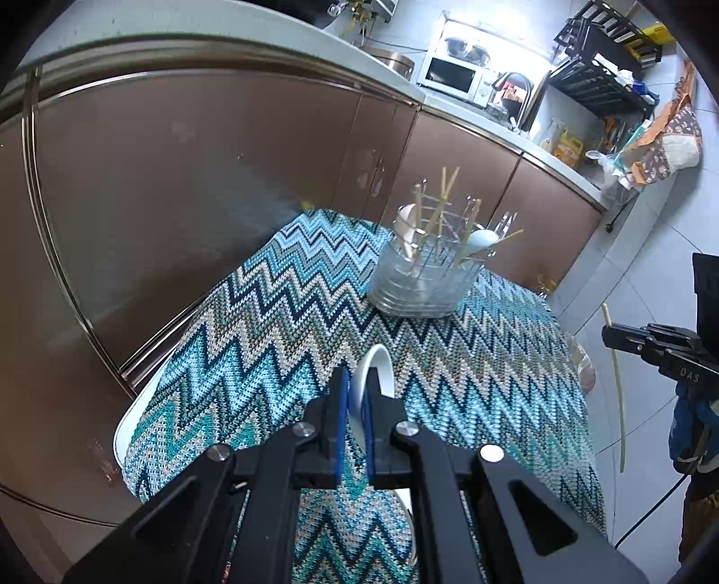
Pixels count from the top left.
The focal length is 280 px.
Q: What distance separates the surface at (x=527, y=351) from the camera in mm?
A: It's 395 millimeters away.
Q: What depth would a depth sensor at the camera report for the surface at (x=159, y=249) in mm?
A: The depth is 245 millimeters.
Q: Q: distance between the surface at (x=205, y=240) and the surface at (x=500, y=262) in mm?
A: Around 1188 millimeters.
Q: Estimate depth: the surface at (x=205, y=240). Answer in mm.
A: 315 millimeters from the camera.
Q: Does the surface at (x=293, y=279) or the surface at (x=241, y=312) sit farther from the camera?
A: I'd go with the surface at (x=293, y=279).
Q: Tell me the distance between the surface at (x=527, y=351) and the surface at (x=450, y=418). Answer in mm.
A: It comes to 222 millimeters.
